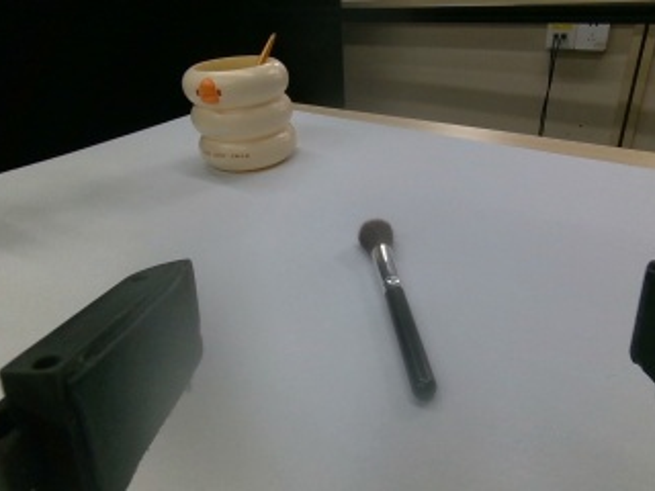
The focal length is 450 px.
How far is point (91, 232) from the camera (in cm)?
36.7
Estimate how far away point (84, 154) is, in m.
0.55
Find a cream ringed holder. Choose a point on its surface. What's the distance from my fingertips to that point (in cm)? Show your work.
Where the fingertips would meet: pixel (409, 270), depth ≈ 11.2 cm
Cream ringed holder: pixel (242, 113), depth ≈ 42.3 cm
Forward = object depth − fingertip depth = 42.3 − 11.2 = 31.1 cm
Right of the fingertips ≈ -13.4 cm
Down from the fingertips ≈ -13.1 cm
Total distance = √(forward² + right² + down²) = √(31.1² + (-13.4)² + (-13.1)²) = 36.3 cm
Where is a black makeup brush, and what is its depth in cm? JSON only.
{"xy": [398, 303], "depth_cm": 24.8}
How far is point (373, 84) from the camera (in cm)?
178.8
